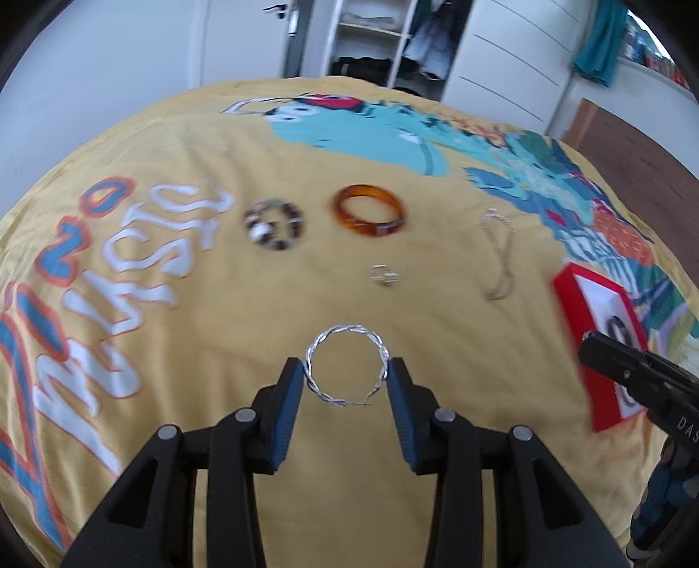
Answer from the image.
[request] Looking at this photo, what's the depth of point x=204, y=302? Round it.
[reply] The depth at point x=204, y=302 is 17 cm.
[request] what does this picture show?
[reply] A gripper's view over a bed with jewelry laid out on its printed cover, in a room with a closet behind.
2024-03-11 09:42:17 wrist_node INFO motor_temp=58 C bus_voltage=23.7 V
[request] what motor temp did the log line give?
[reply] The log line gave a motor temp of 58 C.
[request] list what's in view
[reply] A bed with a printed cover, several bracelets and small jewelry pieces, a red-edged box, a black gripper, a second dark arm at the right, and an open closet and a door at the back.
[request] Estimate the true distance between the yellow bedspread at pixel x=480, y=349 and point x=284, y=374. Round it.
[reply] The estimated distance from point x=284, y=374 to the yellow bedspread at pixel x=480, y=349 is 16 cm.
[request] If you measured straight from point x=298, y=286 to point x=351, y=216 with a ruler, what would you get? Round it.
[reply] Measured in 3D, the distance from point x=298, y=286 to point x=351, y=216 is 10 cm.
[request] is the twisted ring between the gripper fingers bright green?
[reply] No, it's silver.
